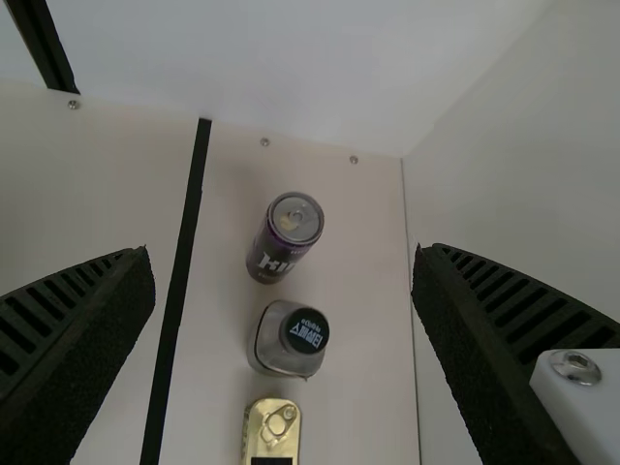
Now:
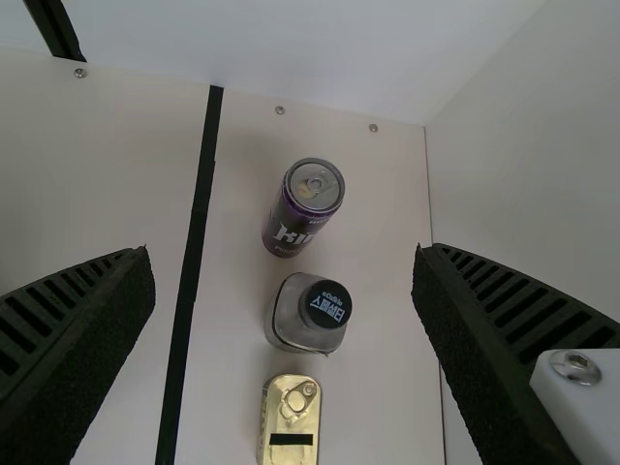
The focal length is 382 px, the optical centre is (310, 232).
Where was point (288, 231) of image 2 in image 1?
[270, 259]
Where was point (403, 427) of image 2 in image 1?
[381, 450]
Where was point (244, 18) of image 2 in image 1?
[233, 59]
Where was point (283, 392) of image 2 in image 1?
[264, 416]
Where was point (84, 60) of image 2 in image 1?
[78, 92]
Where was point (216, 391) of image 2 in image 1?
[199, 415]
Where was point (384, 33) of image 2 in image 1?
[362, 75]
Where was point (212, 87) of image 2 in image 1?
[201, 120]
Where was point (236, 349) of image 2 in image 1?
[219, 373]
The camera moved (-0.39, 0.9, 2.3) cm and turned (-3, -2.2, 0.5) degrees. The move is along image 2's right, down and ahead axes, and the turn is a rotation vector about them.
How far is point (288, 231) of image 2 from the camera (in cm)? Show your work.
Same point in image 1: (270, 259)
Lens distortion: small
Corrected for the turn = (270, 259) rotated by (3, 2.2, -0.5) degrees = (285, 239)
Shift in y = 239 − 231 = 8 px, too small to triangulate
Depth by eye ≈ 37.9 cm
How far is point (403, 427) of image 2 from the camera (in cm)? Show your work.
Same point in image 1: (381, 450)
Lens distortion: small
Corrected for the turn = (381, 450) rotated by (3, 2.2, -0.5) degrees = (396, 425)
Shift in x = 396 − 403 = -7 px, too small to triangulate
Depth by eye ≈ 43.9 cm
